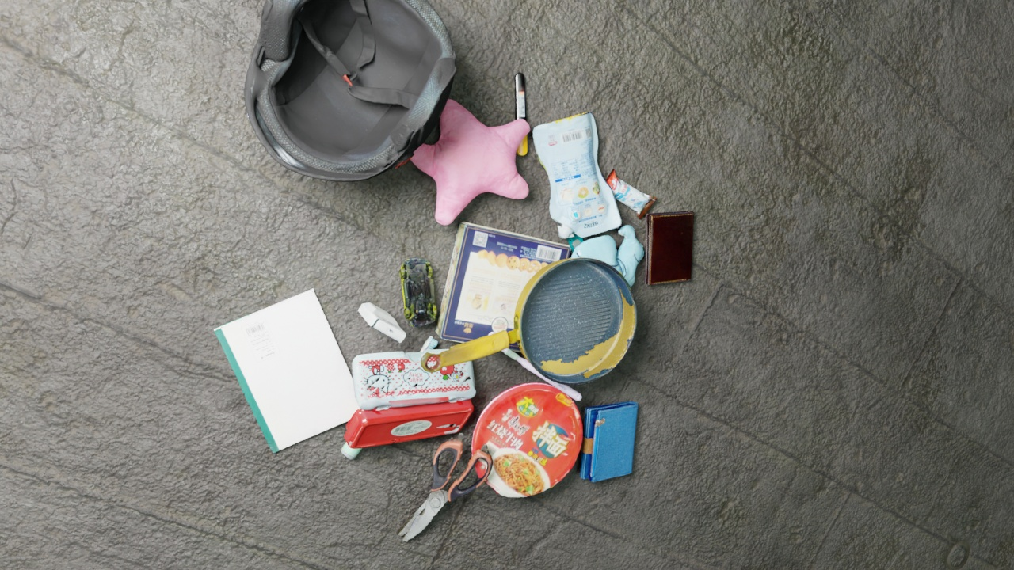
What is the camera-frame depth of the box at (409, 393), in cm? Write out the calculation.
Edge pixels: (354, 392), (475, 392)
Real size parallel to the image plane ≈ 18.2 cm
Size in the image = 475 - 354 = 121 px
Focal length ≈ 730 px
Distance = focal length × real size / size in the image = 730 × 18.2 / 121 = 109.8 cm
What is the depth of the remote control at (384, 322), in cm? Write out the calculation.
Edge pixels: (358, 308), (406, 336)
Real size parallel to the image plane ≈ 7.9 cm
Size in the image = √((406 - 358)² + (336 - 308)²) = 56 px
Distance = focal length × real size / size in the image = 730 × 7.9 / 56 = 103.0 cm
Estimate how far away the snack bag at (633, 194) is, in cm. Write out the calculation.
Edge pixels: (605, 179), (650, 208)
Real size parallel to the image plane ≈ 8.8 cm
Size in the image = √((650 - 605)² + (208 - 179)²) = 54 px
Distance = focal length × real size / size in the image = 730 × 8.8 / 54 = 119.0 cm
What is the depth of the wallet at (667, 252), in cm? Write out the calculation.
Edge pixels: (670, 212), (669, 282)
Real size parallel to the image plane ≈ 12.0 cm
Size in the image = √((670 - 669)² + (282 - 212)²) = 70 px
Distance = focal length × real size / size in the image = 730 × 12.0 / 70 = 125.1 cm
